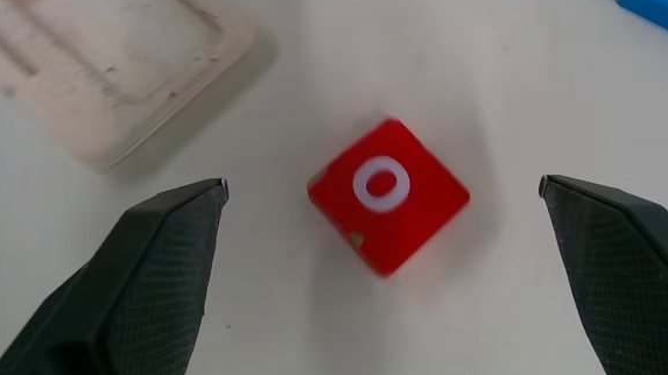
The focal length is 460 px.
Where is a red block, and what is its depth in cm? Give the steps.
Location: (387, 193)
Endpoints: (346, 150), (428, 239)
Size in pixels = √((428 - 346)² + (239 - 150)²) = 121 px
Physical size ≈ 3.3 cm
Depth = focal length · physical size / size in pixels = 460 · 3.3 / 121 = 12.5 cm
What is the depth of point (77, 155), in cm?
13.5
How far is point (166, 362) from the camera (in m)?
0.071
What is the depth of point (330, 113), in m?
0.147
